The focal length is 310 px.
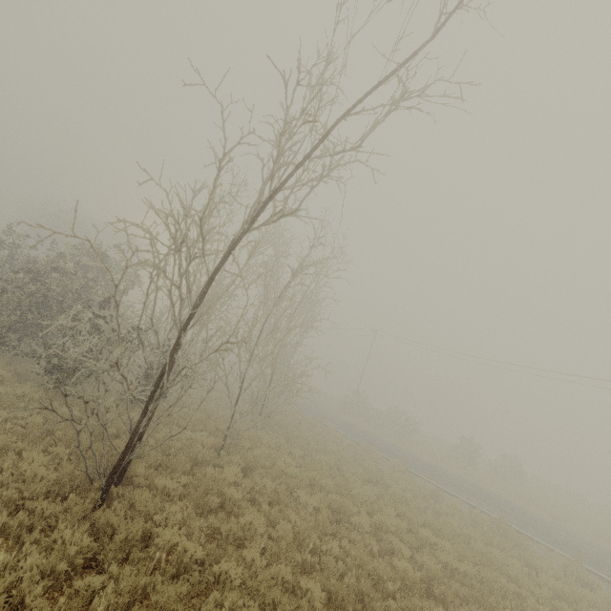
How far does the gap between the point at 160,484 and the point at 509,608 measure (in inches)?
348

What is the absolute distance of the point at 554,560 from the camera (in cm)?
1229

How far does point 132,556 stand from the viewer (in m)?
5.23

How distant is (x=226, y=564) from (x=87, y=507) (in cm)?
264

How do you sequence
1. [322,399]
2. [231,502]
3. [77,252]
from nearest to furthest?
1. [231,502]
2. [77,252]
3. [322,399]

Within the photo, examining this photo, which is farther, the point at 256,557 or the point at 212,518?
the point at 212,518

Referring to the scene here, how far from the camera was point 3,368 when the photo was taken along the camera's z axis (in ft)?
36.3

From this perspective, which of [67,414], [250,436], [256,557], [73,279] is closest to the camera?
[256,557]

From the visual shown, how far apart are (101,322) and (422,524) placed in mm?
12467

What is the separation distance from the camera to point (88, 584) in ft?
14.8

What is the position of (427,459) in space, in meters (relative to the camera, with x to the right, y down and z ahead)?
(10.12, 12.82, 25.41)

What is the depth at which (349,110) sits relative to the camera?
6035 mm

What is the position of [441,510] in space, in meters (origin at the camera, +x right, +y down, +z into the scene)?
(5.65, 8.51, 12.70)

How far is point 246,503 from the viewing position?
805cm

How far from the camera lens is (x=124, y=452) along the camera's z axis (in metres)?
6.34

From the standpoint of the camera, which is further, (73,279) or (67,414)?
(73,279)

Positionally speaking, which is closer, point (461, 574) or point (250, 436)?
point (461, 574)

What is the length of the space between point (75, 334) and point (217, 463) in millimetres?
6811

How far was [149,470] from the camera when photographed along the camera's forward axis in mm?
7781

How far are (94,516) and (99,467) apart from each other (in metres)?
1.88

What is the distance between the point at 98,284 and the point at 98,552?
13.7 metres

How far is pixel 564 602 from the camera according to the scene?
8.75 m

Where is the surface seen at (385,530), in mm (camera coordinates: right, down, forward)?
(2408, 6790, 9227)
